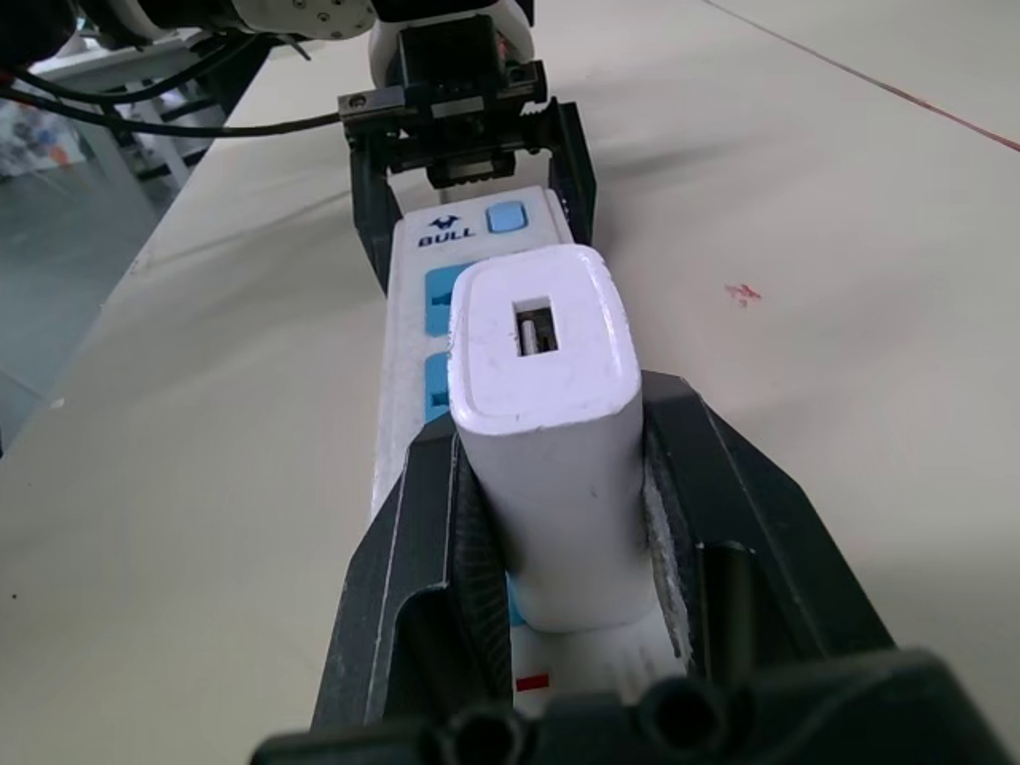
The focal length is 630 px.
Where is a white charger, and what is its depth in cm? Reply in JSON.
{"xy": [544, 359], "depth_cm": 7.8}
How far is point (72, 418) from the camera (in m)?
0.219
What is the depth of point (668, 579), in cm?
7.2
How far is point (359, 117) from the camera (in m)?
0.215
